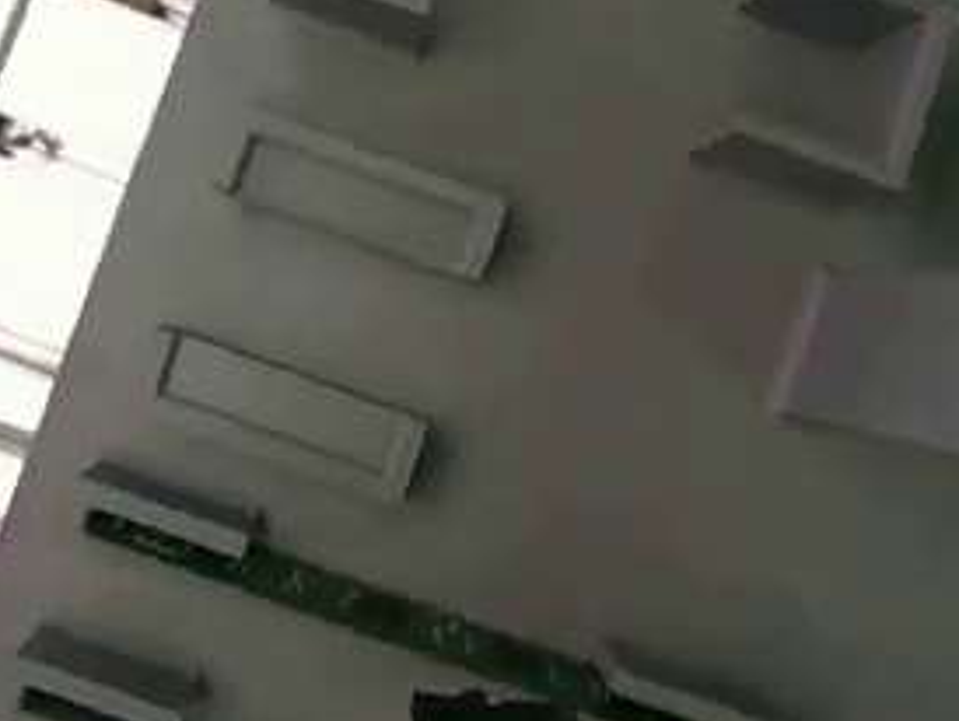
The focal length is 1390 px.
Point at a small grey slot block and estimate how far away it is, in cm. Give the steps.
Pixel: (306, 173)
Edges: (234, 153), (493, 239)
Span in the image = √((493 - 234)² + (239 - 153)²) = 273 px
Actual span ≈ 5.5 cm
Distance = focal length · actual span / span in the image = 1390 · 5.5 / 273 = 28.0 cm
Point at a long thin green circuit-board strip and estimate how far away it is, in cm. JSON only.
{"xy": [274, 575], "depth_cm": 27.7}
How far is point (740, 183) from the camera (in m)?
0.291
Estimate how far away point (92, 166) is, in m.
0.298
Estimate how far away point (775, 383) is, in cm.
29.0
